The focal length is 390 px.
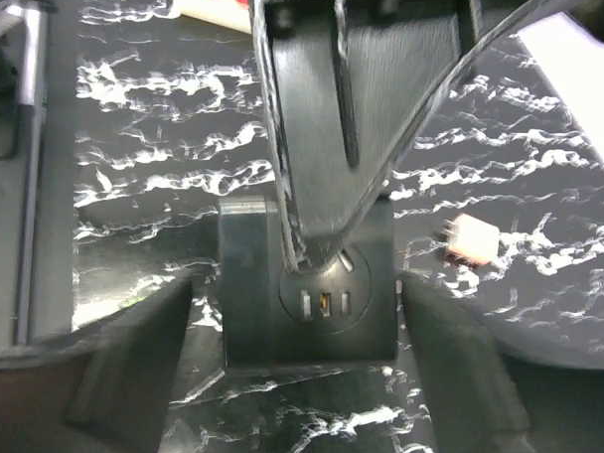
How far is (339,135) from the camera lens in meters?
0.116

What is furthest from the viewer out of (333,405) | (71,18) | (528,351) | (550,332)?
(71,18)

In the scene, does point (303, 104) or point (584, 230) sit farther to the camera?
point (584, 230)

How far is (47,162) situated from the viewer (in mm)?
376

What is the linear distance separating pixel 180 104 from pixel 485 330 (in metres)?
0.434

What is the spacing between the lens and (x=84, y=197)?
1.206 feet

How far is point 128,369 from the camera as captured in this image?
0.309ft

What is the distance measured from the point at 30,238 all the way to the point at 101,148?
11.4cm

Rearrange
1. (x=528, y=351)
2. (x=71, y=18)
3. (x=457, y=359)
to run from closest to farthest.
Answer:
(x=528, y=351)
(x=457, y=359)
(x=71, y=18)

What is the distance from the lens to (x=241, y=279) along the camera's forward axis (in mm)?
130

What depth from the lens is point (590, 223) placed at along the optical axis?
0.508 metres

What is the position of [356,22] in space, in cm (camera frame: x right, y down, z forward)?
(1.6, -5.9, 11.2)

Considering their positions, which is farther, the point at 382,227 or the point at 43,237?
the point at 43,237

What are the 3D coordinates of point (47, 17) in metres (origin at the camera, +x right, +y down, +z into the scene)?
(-0.306, -0.251, 0.462)

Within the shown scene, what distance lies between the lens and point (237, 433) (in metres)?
0.303

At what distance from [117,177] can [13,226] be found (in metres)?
0.098

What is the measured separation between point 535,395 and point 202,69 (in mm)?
500

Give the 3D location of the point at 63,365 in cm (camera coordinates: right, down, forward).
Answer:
(-4.2, 2.5, 6.8)

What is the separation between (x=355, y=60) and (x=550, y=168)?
0.546 meters

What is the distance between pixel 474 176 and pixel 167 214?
0.377m

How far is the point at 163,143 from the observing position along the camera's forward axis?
16.39 inches

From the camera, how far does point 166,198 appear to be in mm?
386

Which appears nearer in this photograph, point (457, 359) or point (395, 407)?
point (457, 359)
